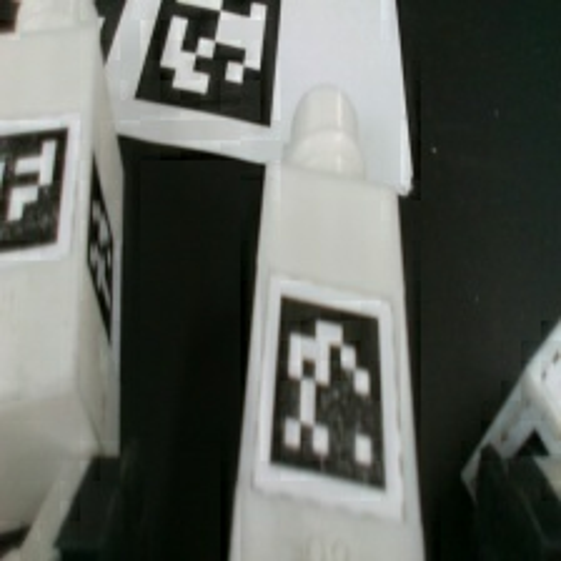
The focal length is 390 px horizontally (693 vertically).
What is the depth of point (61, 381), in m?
0.070
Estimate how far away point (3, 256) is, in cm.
7.7
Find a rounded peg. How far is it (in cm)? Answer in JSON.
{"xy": [326, 121], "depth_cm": 10.3}
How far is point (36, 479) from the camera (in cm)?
7.7
